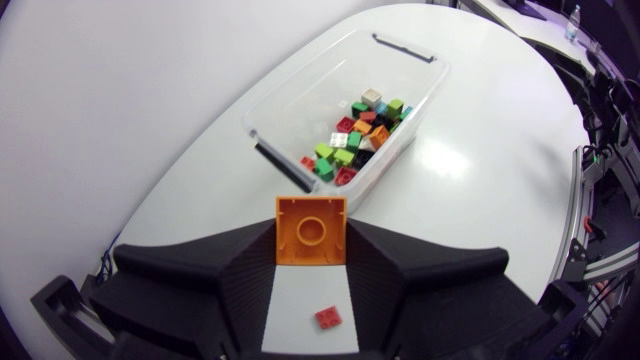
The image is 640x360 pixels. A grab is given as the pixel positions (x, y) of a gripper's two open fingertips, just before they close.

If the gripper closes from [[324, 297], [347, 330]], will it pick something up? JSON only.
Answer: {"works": true}

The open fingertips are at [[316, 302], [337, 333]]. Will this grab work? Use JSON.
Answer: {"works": true}

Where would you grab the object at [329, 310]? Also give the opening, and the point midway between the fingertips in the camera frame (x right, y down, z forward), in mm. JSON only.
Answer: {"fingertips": [[313, 323], [345, 309]], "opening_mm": 55, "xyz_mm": [30, 241, 296]}

